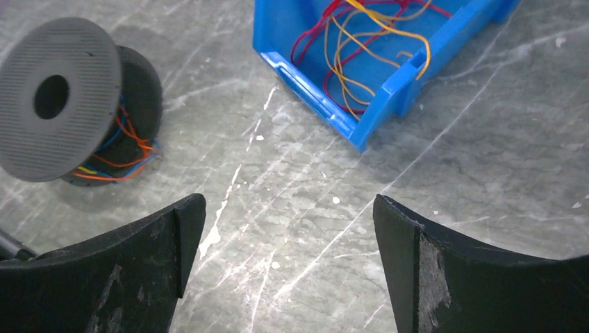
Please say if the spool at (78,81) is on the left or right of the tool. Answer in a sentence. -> Compared with the jaws, the spool at (78,81) is off to the left.
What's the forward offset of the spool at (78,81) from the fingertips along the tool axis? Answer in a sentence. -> Measured along the approach axis, the fingertips are short of the spool at (78,81) by 20.7 centimetres.
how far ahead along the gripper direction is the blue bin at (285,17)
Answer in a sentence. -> Measured along the approach axis, the fingertips are short of the blue bin at (285,17) by 21.4 centimetres.
